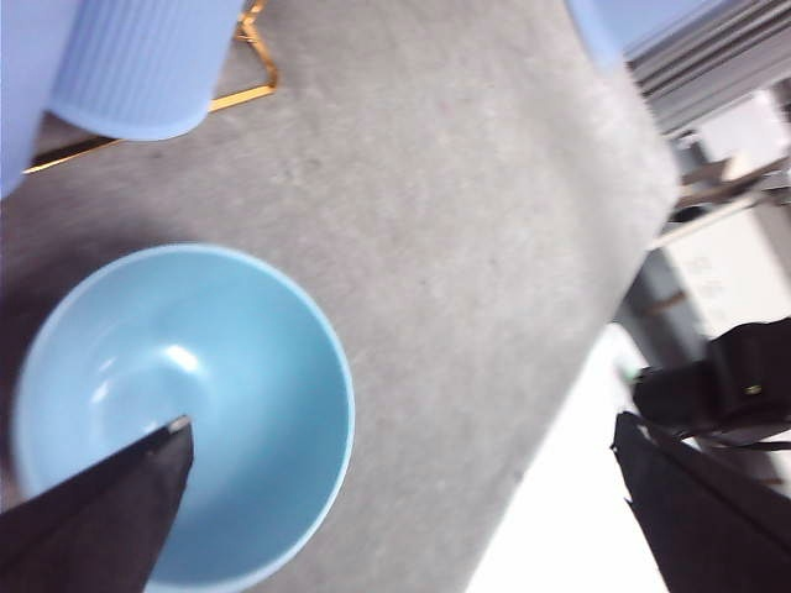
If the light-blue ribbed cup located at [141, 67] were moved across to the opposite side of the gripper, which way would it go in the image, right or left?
right
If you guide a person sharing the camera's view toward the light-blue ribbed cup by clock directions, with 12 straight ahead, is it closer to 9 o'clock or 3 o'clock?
9 o'clock
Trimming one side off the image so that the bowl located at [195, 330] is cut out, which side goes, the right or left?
left
